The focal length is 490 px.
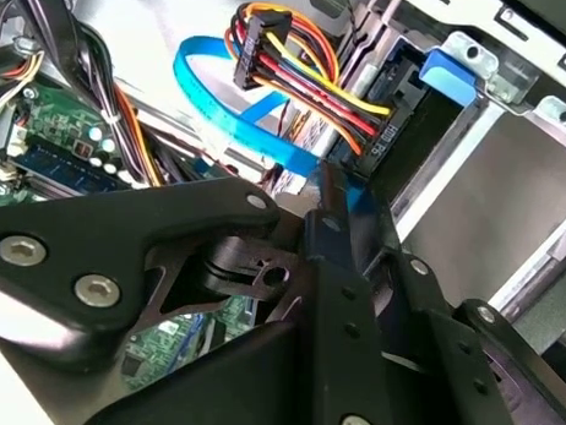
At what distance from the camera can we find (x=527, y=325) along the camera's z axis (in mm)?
159

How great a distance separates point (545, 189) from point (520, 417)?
0.397 feet

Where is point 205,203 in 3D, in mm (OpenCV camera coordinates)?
(-16, -2, 105)

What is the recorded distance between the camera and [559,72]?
0.128 meters

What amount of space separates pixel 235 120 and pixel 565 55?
0.098 meters

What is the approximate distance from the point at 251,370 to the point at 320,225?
4.6 centimetres

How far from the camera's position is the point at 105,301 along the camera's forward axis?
0.072 metres

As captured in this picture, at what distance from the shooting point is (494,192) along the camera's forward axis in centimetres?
23.5

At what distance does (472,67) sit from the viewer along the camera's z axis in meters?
0.138

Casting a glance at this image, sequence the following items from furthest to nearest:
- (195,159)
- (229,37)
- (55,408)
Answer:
(195,159) > (229,37) > (55,408)

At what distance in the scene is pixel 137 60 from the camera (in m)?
0.301

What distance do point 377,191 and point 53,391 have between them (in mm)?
114

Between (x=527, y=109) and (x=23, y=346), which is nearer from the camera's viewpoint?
(x=23, y=346)

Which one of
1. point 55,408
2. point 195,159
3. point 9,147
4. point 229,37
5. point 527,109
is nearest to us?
point 55,408

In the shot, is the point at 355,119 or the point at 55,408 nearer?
the point at 55,408

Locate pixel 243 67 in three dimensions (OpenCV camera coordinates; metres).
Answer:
(-0.012, -0.045, 0.153)

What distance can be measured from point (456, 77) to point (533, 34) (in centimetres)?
2.2

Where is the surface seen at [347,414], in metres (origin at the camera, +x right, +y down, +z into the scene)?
(0.009, 0.029, 0.068)

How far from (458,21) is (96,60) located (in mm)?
169

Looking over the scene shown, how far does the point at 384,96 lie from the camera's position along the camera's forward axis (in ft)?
0.501

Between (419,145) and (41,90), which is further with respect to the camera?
(41,90)

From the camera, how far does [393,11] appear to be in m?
0.169

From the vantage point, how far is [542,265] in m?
0.156
